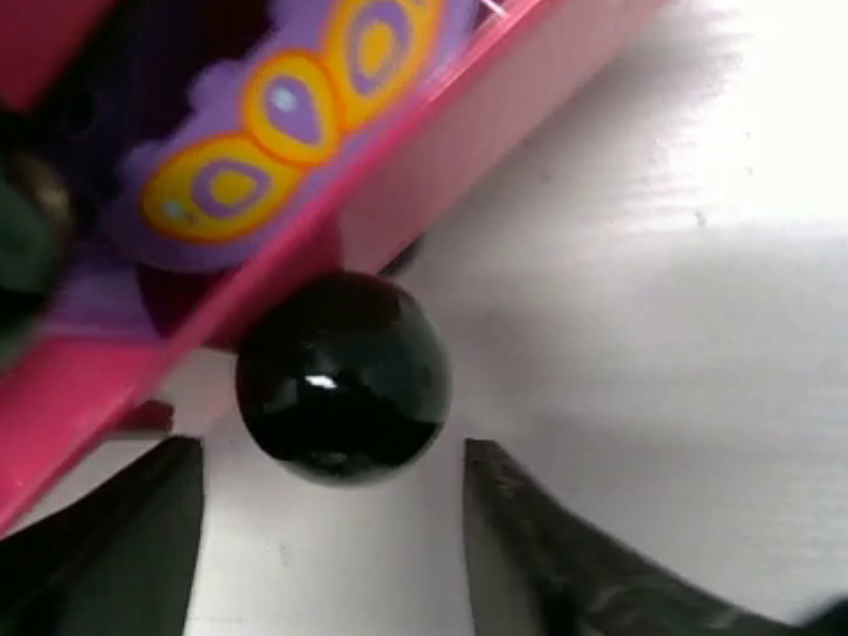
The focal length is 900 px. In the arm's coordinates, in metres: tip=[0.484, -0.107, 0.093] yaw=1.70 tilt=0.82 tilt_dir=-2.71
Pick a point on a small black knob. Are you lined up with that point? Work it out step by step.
Small black knob: pixel (340, 377)
Where the gripper would land if lowered straight down: (437, 393)
Gap right in the picture ≈ 0.011 m, ignoring height (the point only appears left of the landing spot because of the viewpoint)
Gap up in the picture ≈ 0.018 m
Picture right, in the arm's axes = (cos(yaw), sin(yaw)) = (cos(1.70), sin(1.70)) = (-0.129, 0.992)
Picture up, in the arm's axes = (-sin(yaw), cos(yaw)) = (-0.992, -0.129)
Move = gap right × picture right + gap up × picture up = 0.011 × (-0.129, 0.992) + 0.018 × (-0.992, -0.129) = (-0.019, 0.009) m
Goal = tip + move = (0.484, -0.107) + (-0.019, 0.009) = (0.465, -0.098) m
Length of the move = √((-0.019)² + 0.009²) = 0.021 m
Lined up (within 0.02 m)? 0.021 ≥ 0.02, so no
